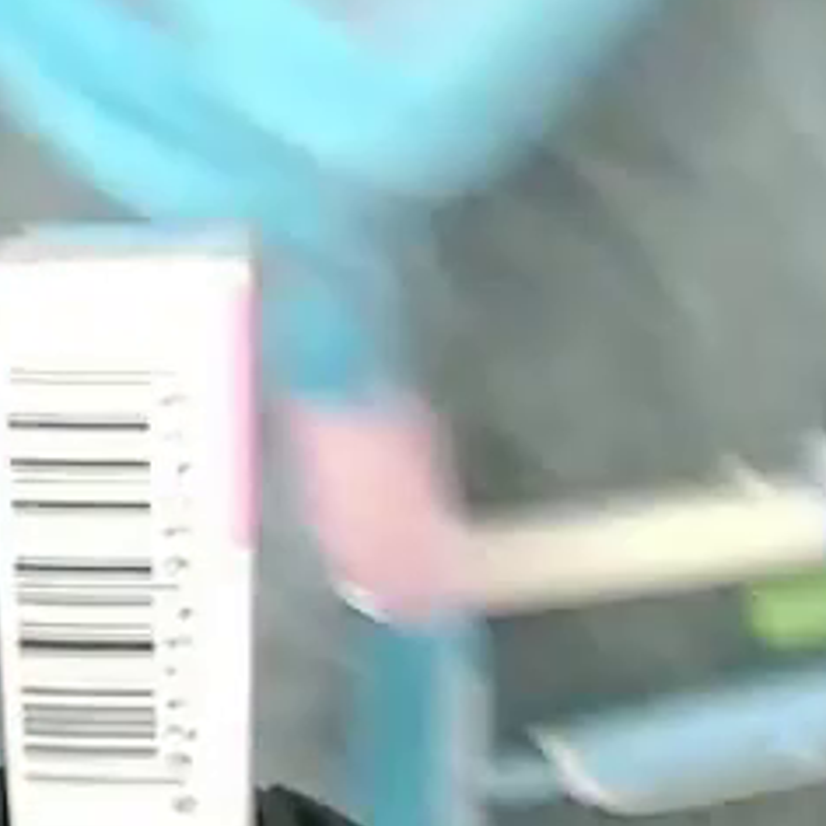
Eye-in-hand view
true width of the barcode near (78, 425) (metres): 0.011
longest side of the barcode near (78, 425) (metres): 0.031
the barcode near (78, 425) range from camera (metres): 0.108
